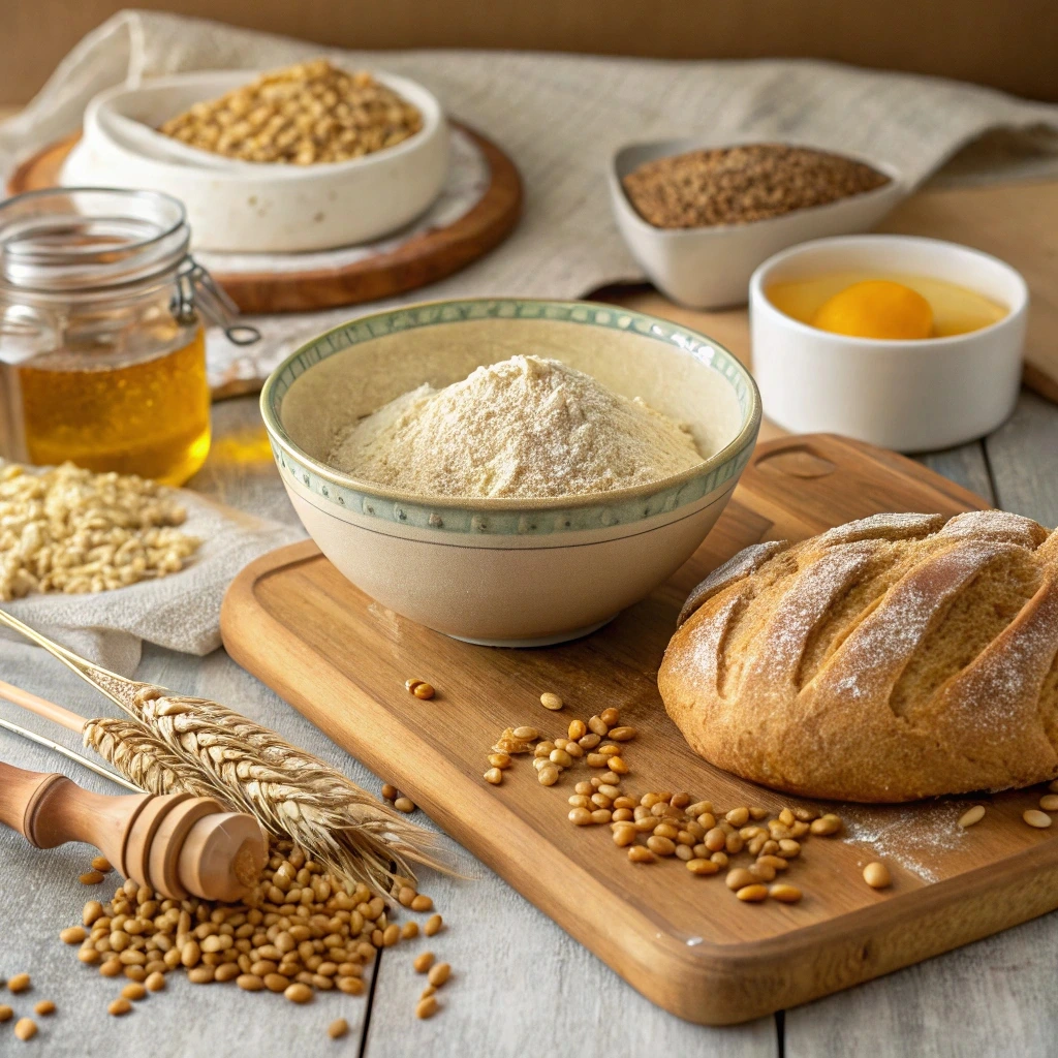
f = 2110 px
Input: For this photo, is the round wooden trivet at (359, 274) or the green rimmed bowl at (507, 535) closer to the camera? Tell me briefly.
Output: That's the green rimmed bowl.
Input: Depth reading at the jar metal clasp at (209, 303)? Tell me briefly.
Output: The camera is 80.8 cm from the jar metal clasp at (209, 303).
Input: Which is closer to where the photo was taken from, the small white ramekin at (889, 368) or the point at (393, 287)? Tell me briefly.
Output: The small white ramekin at (889, 368), by the look of it.
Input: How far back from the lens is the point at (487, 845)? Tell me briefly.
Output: It's 60.5 cm away.
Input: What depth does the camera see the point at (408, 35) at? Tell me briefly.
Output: About 111.4 cm.
